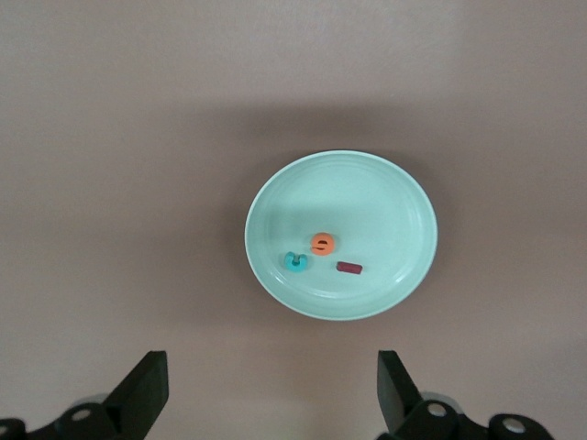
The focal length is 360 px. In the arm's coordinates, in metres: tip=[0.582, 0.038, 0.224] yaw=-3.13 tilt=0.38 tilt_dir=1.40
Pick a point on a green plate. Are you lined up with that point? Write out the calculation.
Green plate: pixel (355, 196)
Going straight down, the gripper lands at: (301, 187)
Error right in the image ≈ 0.056 m
Error up in the image ≈ -0.010 m
Image right, in the arm's axes = (cos(yaw), sin(yaw)) = (cos(-3.13), sin(-3.13)) = (-1.000, -0.012)
Image up, in the arm's axes = (-sin(yaw), cos(yaw)) = (0.012, -1.000)
Move = error right · image right + error up · image up = 0.056 · (-1.000, -0.012) + (-0.010) · (0.012, -1.000) = (-0.056, 0.009) m
Goal = tip + move = (0.582, 0.038) + (-0.056, 0.009) = (0.526, 0.047) m
Distance to move = √((-0.056)² + 0.009²) = 0.057 m
Lined up (within 0.02 m)? 0.057 ≥ 0.02, so no
